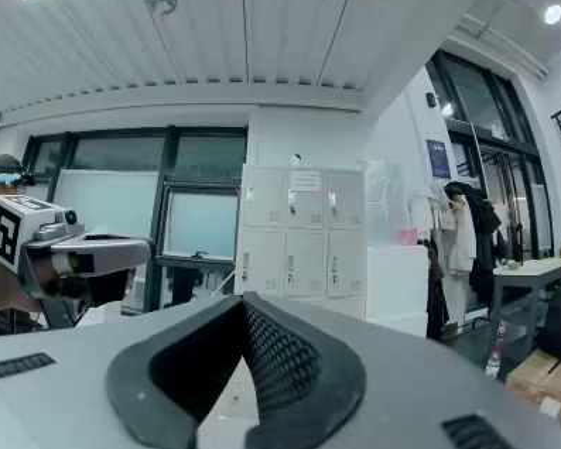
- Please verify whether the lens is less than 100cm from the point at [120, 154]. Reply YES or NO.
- NO.
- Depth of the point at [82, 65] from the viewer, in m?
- 1.17m.
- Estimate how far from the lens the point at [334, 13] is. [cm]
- 108cm.
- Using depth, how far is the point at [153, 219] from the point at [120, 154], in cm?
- 108cm.
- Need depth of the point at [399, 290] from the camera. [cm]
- 143cm.
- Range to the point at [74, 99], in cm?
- 158cm.
